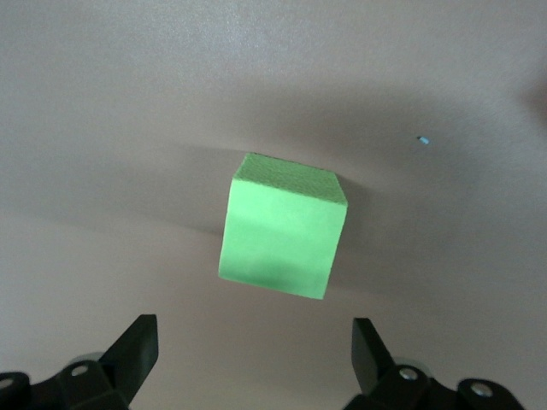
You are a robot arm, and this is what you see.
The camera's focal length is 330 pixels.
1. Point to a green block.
(282, 229)
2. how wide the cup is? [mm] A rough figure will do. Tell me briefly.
I can't see the cup here.
